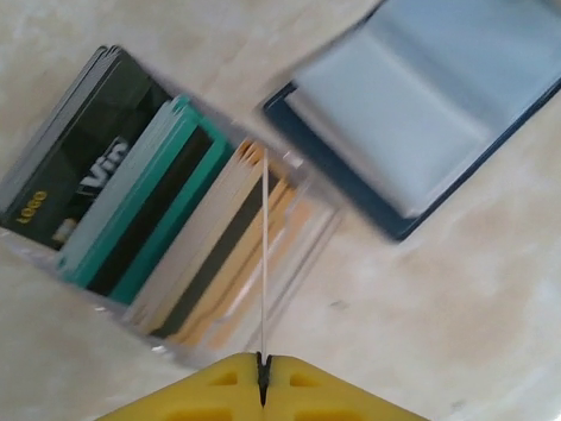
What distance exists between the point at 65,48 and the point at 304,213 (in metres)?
0.188

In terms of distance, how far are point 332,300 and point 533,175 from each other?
0.399ft

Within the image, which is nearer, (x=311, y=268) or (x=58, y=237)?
(x=58, y=237)

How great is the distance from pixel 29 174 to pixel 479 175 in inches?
8.46

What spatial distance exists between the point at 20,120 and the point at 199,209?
0.526 feet

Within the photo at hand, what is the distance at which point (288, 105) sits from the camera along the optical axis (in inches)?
10.13

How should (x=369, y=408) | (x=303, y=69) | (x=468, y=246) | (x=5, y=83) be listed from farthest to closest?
(x=5, y=83), (x=303, y=69), (x=468, y=246), (x=369, y=408)

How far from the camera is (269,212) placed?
0.213m

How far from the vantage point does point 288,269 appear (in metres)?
0.242

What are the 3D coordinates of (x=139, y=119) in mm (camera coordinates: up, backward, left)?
(41, -207, 63)

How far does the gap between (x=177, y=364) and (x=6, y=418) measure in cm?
10.0

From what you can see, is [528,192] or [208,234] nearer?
[208,234]

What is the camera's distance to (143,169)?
0.635ft

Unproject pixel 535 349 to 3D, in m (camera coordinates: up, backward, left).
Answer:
(-0.066, -0.227, -0.122)

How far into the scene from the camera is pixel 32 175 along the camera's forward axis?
0.185 metres

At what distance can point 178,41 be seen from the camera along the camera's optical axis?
0.925ft

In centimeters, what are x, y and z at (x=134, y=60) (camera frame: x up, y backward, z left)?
(6.5, -19.8, 6.3)

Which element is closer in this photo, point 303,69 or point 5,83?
point 303,69

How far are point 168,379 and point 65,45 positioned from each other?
21.3 cm

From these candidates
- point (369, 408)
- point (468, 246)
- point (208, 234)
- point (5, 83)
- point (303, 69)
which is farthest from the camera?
point (5, 83)

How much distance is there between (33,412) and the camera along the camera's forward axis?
0.245 m

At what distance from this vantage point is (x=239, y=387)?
78 millimetres

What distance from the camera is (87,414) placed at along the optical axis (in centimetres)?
24.1
